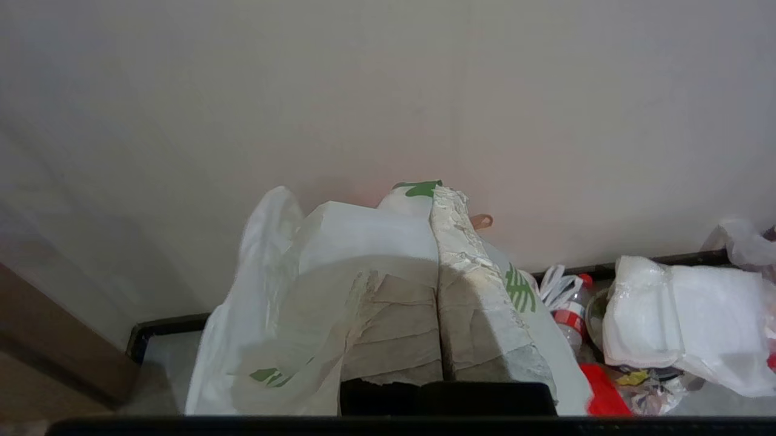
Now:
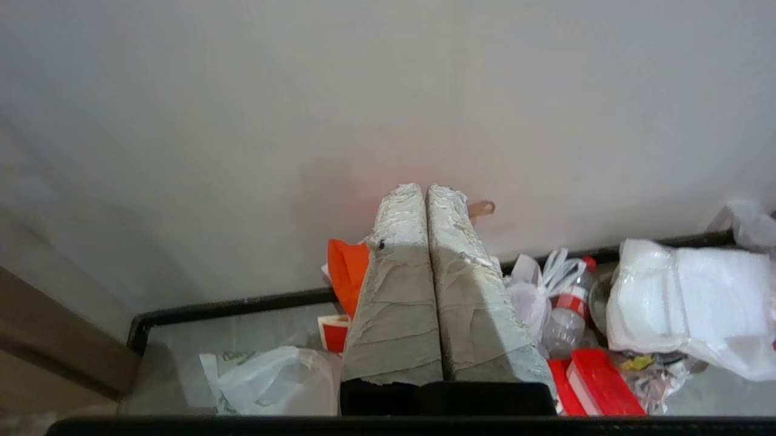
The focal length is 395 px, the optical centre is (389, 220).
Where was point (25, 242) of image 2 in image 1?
[34, 246]
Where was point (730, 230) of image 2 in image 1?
[723, 249]
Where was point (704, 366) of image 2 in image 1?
[701, 383]
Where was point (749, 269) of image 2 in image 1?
[742, 287]
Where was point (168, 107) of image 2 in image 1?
[181, 118]
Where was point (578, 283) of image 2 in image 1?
[575, 299]
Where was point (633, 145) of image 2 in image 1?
[626, 163]
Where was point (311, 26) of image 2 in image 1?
[320, 44]
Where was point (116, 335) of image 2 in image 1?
[116, 343]
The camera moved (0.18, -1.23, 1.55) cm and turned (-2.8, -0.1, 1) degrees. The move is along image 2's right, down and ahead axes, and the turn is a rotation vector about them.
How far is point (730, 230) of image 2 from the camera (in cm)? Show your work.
Match in image 1: (723, 249)
Lens distortion: small
Without the rotation = (723, 249) rotated by (2.8, 0.1, -1) degrees = (724, 224)
Parallax in x = 724 - 730 = -6 px, too small to triangulate
Estimated depth ≈ 84.5 cm
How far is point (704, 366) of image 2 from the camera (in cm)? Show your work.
Match in image 1: (701, 383)
Lens distortion: small
Without the rotation = (701, 383) rotated by (2.8, 0.1, -1) degrees = (699, 356)
Parallax in y = 356 - 366 = -10 px
Pixels from centre = 356 - 220 = 136 px
Depth = (focal length · move down - pixels from centre · move ahead) / parallax = (395 · (-1.23) - 136 · 1.55) / (-10) = (-485.85 - 210.8) / (-10) = -696.65 / (-10) = 69.7 cm
